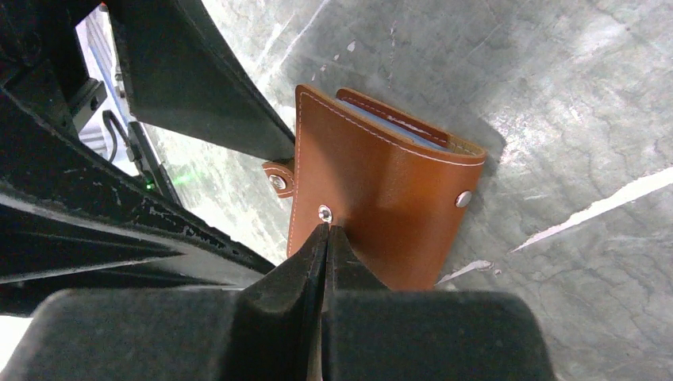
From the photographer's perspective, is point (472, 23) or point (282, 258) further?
point (282, 258)

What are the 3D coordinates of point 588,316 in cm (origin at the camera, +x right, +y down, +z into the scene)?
(7.5, 3.9, 10.4)

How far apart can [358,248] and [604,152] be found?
0.297 ft

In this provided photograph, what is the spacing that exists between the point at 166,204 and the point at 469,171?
0.297 feet

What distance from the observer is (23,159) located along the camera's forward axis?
0.218 ft

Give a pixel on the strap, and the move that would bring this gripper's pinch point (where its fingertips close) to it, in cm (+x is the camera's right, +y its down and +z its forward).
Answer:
(277, 182), offset (-2.7, -2.2, 2.4)

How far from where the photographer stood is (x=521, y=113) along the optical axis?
0.336 feet

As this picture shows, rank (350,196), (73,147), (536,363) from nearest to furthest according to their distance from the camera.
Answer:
(536,363) → (73,147) → (350,196)

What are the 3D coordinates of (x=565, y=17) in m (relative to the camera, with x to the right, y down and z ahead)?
(0.058, -0.044, 0.088)

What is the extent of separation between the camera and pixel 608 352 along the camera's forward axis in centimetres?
10.2

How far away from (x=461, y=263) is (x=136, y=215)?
4.36 inches

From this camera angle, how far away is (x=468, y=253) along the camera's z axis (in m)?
0.129

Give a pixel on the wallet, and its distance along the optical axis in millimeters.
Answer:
[389,178], 119 millimeters

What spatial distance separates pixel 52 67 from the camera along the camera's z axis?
106mm

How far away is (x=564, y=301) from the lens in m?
0.108

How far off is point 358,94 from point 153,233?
0.093 metres

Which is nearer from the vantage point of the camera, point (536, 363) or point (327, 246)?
point (536, 363)

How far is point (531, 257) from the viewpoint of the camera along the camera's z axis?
11.2cm

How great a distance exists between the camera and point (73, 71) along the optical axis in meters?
0.132
